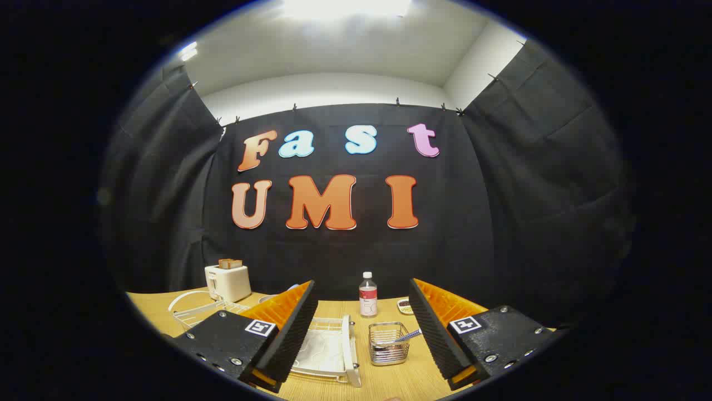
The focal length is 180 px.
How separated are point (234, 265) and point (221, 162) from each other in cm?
87.5

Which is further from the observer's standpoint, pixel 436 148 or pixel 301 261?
pixel 436 148

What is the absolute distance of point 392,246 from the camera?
856mm

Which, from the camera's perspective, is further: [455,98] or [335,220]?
[455,98]

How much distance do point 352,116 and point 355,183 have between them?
0.59m

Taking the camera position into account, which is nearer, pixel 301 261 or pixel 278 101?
pixel 301 261

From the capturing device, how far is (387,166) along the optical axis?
979mm

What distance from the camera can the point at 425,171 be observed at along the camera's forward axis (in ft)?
3.19

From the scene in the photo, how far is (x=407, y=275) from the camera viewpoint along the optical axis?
814mm

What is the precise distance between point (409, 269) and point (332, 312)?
1.439ft

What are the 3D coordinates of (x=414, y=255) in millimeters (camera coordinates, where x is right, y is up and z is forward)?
(261, -267, 843)

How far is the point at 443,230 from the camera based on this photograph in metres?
0.88

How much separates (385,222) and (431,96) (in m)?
1.71

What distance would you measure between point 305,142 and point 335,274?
2.887 feet

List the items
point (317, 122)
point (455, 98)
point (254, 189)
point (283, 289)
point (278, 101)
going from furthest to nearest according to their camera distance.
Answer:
1. point (455, 98)
2. point (278, 101)
3. point (317, 122)
4. point (254, 189)
5. point (283, 289)

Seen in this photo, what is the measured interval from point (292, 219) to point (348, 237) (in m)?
0.30

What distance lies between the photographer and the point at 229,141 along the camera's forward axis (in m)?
1.02

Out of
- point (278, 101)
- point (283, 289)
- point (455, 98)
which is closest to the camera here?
point (283, 289)

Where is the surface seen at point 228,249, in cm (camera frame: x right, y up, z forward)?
(-78.3, -28.3, 84.1)

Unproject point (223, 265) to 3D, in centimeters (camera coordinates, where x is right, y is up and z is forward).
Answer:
(-54.0, -26.2, 53.2)

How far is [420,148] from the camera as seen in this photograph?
40.15 inches

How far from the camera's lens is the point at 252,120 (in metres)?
1.09

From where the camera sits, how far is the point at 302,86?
1353mm
